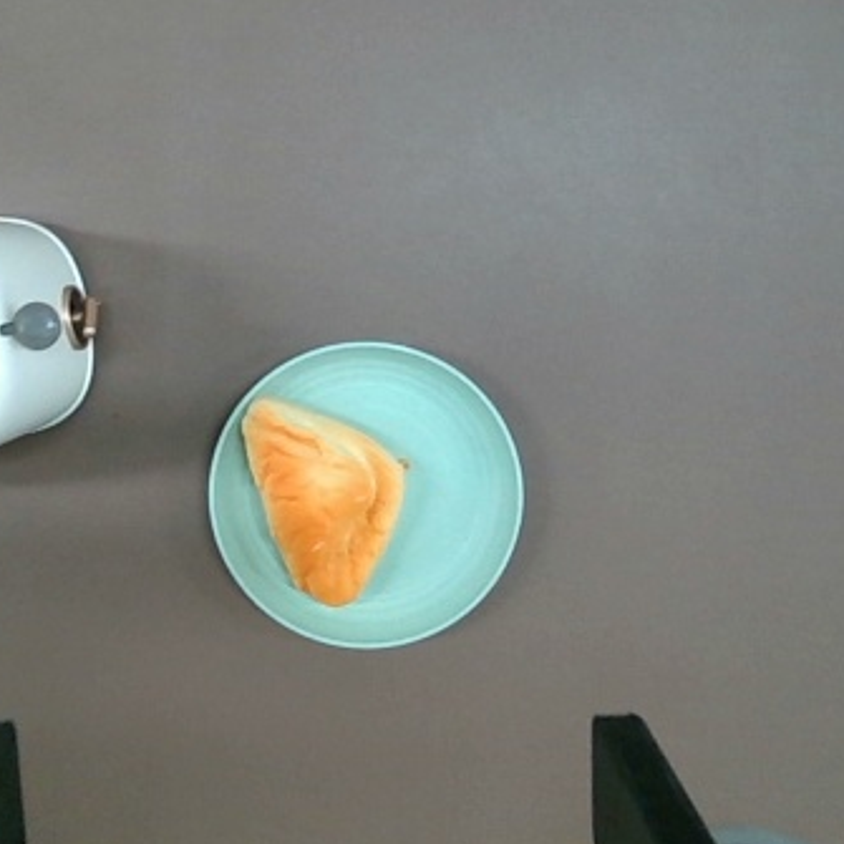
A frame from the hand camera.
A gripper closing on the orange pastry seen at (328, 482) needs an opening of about 9.7 centimeters.
